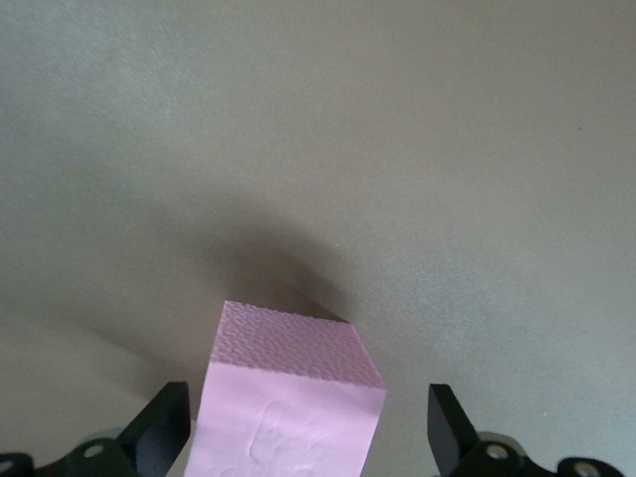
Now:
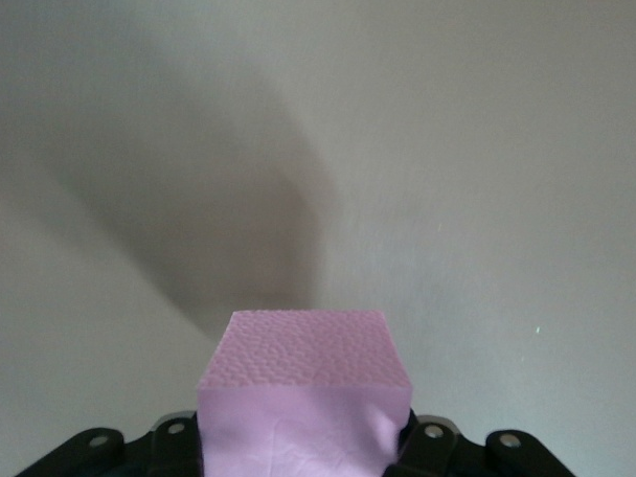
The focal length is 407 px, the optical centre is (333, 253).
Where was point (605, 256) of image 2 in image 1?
out of view
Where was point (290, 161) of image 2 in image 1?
[395, 413]
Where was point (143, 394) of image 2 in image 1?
out of view
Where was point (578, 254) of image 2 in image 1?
out of view
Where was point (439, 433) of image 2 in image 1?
on the gripper
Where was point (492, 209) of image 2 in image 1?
[588, 377]
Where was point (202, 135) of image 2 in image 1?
hidden
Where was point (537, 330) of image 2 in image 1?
out of view
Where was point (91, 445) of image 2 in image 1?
on the gripper
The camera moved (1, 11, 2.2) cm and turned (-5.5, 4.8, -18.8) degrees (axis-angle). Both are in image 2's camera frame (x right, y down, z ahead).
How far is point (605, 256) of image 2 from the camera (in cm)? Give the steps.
Same point in image 1: out of view, so can't triangulate
Depth ~ 24.4 cm
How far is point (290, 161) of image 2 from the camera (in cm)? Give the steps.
Same point in image 1: (395, 413)
Lens distortion: small
Without the rotation = (395, 413) rotated by (5.5, -4.8, 18.8) degrees = (313, 375)
Shift in y = 375 - 161 = 214 px
Pixels from centre = 375 - 253 = 122 px
Depth = (focal length * move down - pixels from centre * move ahead) / shift = (407 * 11 - 122 * 2.2) / 214 = (4477 - 268.4) / 214 = 4208.6 / 214 = 19.7 cm
